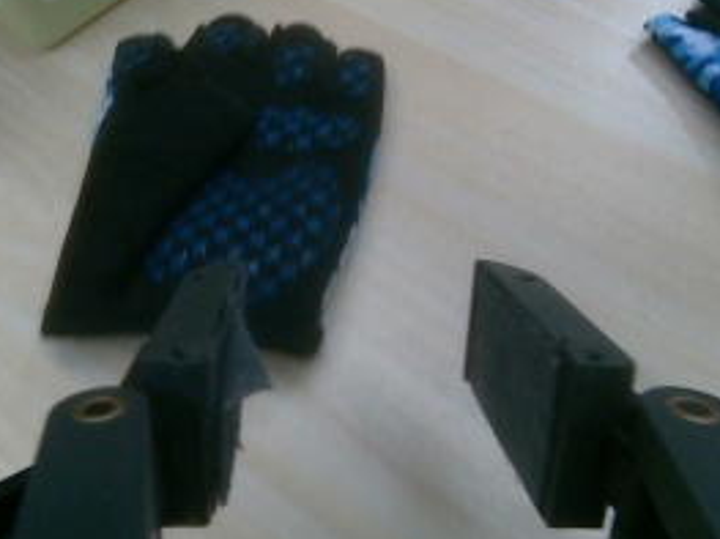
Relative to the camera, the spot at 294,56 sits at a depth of 18.8 cm.
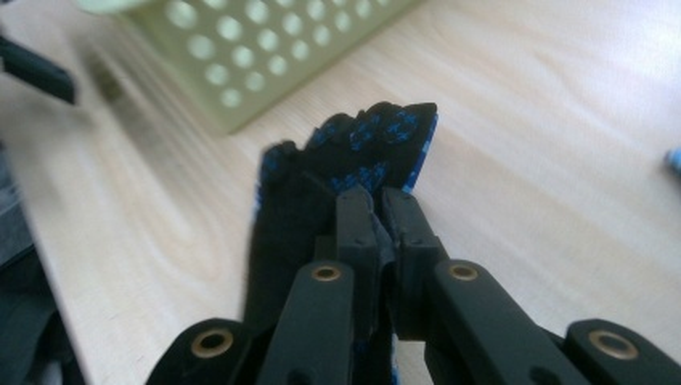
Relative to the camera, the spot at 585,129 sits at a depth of 15.9 cm.
